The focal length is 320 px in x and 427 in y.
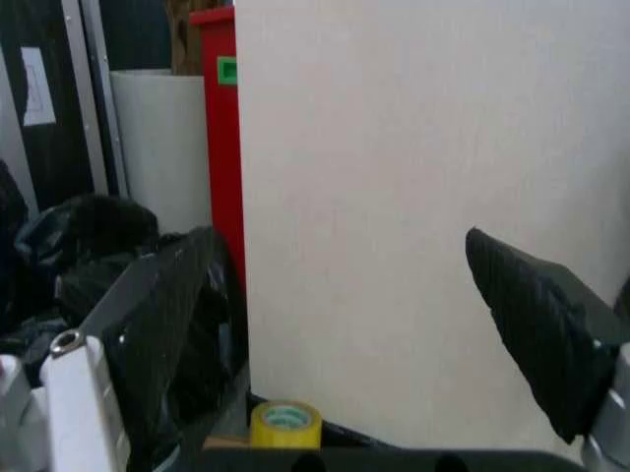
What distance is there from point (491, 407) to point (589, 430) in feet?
1.526

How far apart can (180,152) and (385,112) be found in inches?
21.02

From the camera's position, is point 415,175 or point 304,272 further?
point 304,272

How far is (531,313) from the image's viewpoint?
8.9 cm

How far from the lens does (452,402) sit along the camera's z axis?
489mm

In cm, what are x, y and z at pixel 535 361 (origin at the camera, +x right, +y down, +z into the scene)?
(6.2, 2.6, 8.8)

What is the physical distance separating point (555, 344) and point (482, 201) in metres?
0.363

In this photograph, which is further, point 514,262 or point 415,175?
point 415,175

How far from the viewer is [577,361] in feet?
0.247

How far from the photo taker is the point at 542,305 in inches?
3.35

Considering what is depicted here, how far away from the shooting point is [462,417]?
0.489m

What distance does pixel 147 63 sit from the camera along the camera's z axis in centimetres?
101.6

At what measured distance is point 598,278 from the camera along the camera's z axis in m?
0.385

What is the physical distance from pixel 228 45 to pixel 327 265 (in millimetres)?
380

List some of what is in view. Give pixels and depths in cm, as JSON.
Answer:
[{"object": "green label", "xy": [227, 69], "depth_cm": 62.5}, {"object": "white sheet", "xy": [35, 86], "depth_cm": 60.2}]

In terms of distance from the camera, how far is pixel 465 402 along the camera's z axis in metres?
0.482

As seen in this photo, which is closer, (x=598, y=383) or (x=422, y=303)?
(x=598, y=383)

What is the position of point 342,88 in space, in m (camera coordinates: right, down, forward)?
(0.036, -0.151, 0.427)
